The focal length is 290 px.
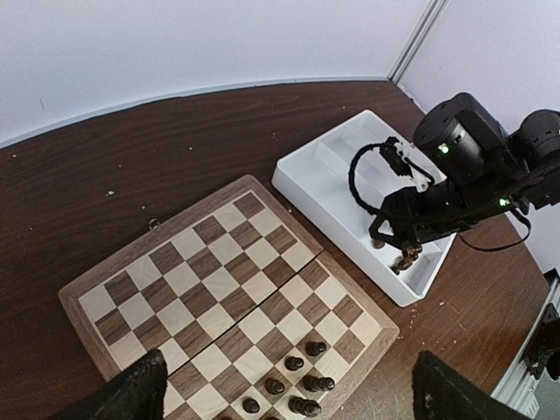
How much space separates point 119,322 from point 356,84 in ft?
2.280

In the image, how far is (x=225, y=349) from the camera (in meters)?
0.271

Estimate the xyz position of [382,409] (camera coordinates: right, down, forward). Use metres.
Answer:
(0.116, 0.232, 0.295)

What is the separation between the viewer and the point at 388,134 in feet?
1.742

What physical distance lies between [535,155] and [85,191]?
514mm

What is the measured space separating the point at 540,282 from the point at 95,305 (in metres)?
0.824

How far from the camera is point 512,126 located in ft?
1.803

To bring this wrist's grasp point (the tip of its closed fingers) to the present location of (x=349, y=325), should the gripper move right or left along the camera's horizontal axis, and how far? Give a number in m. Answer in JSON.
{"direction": "right", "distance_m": 0.070}

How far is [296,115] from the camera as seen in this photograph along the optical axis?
533 mm

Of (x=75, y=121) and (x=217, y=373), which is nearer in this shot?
(x=217, y=373)

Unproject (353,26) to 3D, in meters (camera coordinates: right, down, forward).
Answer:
(0.152, -0.440, 0.568)

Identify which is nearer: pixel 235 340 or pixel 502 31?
pixel 235 340

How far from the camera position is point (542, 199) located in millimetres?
193

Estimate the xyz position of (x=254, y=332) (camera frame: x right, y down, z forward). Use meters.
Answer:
(-0.035, 0.117, 0.289)

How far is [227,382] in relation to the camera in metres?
0.254

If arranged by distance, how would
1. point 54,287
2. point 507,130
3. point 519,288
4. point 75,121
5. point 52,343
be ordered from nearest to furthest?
1. point 52,343
2. point 54,287
3. point 75,121
4. point 519,288
5. point 507,130

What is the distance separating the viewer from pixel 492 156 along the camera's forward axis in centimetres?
21.1

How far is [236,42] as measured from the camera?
1.567 feet

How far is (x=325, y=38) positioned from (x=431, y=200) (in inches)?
18.43

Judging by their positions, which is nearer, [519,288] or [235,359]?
[235,359]

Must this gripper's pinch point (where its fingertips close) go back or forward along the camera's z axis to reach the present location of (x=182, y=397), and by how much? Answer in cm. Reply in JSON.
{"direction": "forward", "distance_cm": 14.1}

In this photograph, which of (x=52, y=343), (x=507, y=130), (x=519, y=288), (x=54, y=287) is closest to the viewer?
(x=52, y=343)

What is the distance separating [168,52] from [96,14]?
0.483 feet

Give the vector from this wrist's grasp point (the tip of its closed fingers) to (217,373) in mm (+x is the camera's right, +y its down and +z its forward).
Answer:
(-70, 98, 164)

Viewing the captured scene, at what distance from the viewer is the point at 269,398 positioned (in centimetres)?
25.6

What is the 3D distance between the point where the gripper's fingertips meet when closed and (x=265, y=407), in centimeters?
20.8

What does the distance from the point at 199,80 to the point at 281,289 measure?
1.382ft
